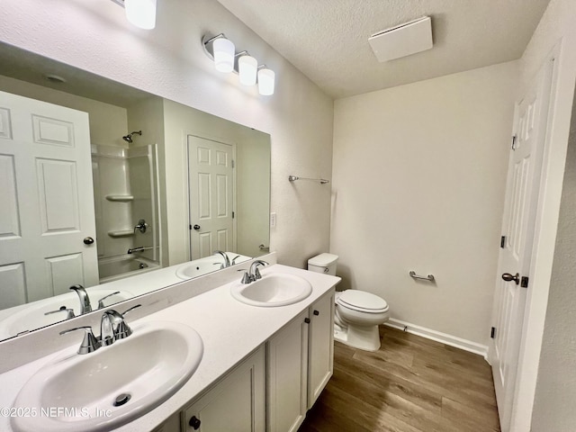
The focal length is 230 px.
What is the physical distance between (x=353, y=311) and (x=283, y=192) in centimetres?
113

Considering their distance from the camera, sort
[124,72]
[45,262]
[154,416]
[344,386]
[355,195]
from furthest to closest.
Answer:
[355,195] → [344,386] → [124,72] → [45,262] → [154,416]

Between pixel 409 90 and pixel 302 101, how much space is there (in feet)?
3.18

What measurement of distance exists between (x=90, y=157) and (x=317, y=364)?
1506 millimetres

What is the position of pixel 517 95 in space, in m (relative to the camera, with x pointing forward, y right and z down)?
(1.68, 1.65, -0.86)

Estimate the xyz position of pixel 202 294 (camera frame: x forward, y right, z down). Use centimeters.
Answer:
(125, -46, 42)

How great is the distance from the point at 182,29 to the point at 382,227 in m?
2.14

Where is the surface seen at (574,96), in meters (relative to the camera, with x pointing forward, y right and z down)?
(0.86, 1.06, -0.44)

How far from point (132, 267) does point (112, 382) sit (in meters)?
0.44

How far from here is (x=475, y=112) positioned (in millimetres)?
1856

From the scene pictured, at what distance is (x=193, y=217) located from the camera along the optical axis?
131cm

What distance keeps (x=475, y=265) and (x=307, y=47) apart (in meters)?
2.15

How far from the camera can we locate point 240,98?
1480 millimetres

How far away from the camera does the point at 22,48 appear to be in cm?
74

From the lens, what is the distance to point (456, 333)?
80.7 inches

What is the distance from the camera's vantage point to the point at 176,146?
1.21 m

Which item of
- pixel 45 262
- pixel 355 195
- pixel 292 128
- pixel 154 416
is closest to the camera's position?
pixel 154 416

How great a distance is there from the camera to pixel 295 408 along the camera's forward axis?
118 centimetres

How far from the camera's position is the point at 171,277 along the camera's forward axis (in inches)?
46.1

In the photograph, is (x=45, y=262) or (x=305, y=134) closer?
(x=45, y=262)

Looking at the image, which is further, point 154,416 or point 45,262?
point 45,262

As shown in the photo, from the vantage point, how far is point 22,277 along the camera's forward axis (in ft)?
2.53

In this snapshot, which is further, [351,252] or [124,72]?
[351,252]
